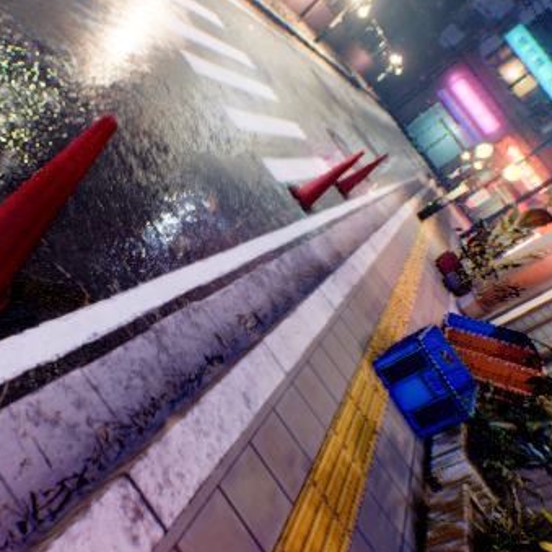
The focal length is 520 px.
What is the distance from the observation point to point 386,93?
4446cm

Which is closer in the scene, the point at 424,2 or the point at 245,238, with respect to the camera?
the point at 245,238

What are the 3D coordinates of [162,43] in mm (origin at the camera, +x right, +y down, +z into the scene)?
(-1222, -2434, 5446)

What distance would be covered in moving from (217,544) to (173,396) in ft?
2.37

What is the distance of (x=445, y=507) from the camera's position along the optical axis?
3087mm

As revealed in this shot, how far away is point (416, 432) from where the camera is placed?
156 inches

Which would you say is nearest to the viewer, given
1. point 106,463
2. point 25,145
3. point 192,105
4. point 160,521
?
point 160,521

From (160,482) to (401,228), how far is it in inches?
338

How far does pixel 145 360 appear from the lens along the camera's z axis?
7.47ft

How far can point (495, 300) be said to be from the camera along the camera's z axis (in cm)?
940

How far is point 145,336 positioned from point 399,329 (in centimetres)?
354

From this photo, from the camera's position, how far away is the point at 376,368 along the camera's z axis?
159 inches

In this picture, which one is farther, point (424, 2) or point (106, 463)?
point (424, 2)

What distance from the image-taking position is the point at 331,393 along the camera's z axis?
3203 millimetres

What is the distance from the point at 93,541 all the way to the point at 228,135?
4.61m

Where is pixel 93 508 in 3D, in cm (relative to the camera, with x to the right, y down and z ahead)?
(-52, 67, 140)

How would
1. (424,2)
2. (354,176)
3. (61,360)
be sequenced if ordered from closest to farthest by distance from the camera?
1. (61,360)
2. (354,176)
3. (424,2)

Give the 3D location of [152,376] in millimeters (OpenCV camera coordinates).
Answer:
(-558, 452, 2247)

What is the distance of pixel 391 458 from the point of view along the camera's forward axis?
3.37m

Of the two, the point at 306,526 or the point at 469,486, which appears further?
the point at 469,486

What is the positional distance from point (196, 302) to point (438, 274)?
310 inches

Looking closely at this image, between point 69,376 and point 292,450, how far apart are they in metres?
1.13

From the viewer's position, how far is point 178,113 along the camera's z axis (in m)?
4.59
